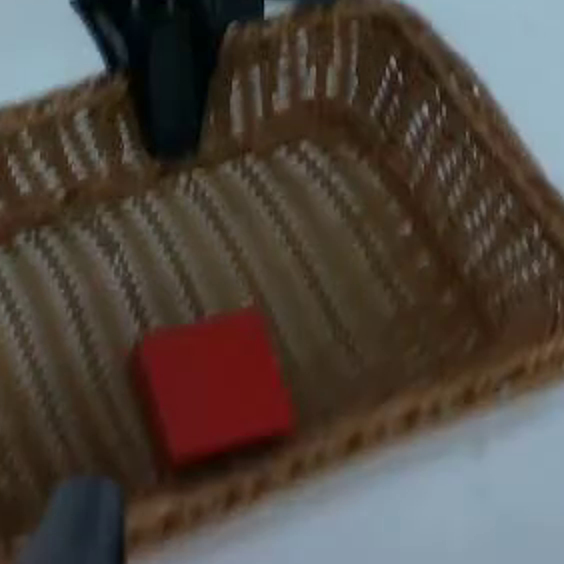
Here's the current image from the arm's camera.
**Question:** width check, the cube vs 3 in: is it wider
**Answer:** No.

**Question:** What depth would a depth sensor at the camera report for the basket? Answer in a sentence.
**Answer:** The basket appears at a camera distance of 22.1 in.

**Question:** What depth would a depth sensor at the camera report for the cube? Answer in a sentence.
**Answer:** The range from the camera to the cube is 20.8 in.

